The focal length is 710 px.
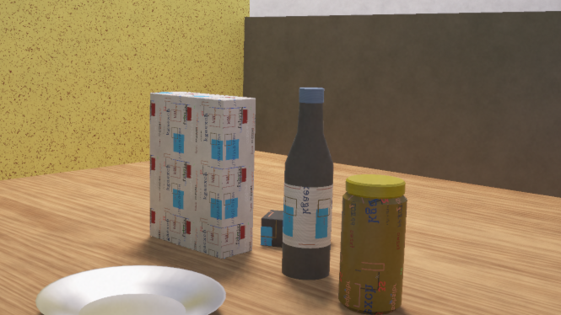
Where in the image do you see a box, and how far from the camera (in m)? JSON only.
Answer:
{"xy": [202, 171], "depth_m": 0.939}

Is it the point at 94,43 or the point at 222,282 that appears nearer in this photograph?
the point at 222,282

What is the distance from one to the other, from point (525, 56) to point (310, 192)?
768 mm

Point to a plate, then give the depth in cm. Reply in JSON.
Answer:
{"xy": [131, 300], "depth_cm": 75.9}

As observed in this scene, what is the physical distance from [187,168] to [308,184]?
19.9 centimetres

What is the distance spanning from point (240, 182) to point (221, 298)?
0.24 m

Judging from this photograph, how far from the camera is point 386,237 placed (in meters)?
0.74

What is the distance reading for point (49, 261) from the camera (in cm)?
89.5

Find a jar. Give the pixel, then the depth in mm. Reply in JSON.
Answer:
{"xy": [372, 243], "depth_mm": 738}

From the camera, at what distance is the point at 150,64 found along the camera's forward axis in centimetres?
166.6

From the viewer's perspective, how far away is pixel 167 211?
99.9 cm

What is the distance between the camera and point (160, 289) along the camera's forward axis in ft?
2.58

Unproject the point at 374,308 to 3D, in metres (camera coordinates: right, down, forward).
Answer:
(0.099, 0.159, 0.748)

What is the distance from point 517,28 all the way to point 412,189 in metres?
0.38

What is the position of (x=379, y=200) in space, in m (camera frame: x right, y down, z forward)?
(0.102, 0.044, 0.734)

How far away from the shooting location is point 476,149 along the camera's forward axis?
4.941 ft

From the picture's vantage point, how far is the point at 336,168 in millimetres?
1662

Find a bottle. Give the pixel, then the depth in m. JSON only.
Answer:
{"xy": [308, 194], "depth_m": 0.844}

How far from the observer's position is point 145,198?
1.28m

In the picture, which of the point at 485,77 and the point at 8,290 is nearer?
the point at 8,290
